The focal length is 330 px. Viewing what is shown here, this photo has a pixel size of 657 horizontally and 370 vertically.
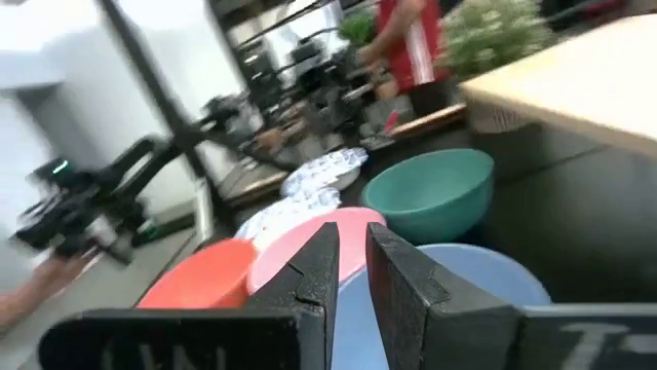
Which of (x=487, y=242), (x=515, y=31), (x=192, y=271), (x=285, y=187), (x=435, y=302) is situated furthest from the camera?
(x=285, y=187)

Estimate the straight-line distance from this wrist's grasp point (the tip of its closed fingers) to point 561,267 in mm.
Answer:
263

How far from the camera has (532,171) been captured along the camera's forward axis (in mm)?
449

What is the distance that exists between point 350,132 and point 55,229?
0.603 metres

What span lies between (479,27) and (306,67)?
304 millimetres

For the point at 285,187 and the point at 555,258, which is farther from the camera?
the point at 285,187

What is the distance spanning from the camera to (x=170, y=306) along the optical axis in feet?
1.330

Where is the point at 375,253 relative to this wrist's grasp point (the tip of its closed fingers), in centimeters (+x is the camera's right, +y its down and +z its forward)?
(0.2, 0.0, -1.9)

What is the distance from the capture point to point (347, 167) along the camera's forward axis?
2.226 feet

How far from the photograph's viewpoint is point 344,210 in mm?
399

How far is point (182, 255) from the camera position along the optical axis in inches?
26.38

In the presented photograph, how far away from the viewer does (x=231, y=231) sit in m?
0.683

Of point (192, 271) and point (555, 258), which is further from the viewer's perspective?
point (192, 271)

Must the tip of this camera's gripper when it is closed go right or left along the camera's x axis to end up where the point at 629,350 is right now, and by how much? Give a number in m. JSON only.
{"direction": "right", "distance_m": 0.024}

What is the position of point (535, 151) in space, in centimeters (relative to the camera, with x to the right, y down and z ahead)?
(31.1, -5.0, 49.7)

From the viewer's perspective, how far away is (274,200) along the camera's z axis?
0.750 metres

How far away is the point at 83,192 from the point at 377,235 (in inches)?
30.87

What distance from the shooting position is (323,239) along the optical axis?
9.1 cm

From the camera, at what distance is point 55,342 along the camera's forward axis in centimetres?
3.6

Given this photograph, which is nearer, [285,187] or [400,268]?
[400,268]

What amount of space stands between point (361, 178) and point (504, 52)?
331 mm

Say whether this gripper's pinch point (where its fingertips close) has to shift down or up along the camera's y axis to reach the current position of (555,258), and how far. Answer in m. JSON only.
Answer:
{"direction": "down", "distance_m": 0.047}

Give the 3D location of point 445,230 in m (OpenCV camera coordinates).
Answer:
(0.125, 0.049, 0.356)

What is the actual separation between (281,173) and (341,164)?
0.210m

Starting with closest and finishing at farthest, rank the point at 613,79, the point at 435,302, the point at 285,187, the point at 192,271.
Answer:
the point at 435,302 < the point at 613,79 < the point at 192,271 < the point at 285,187

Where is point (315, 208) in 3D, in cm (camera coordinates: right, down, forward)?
(-2.0, 4.0, 57.5)

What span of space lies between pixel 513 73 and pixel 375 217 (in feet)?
0.783
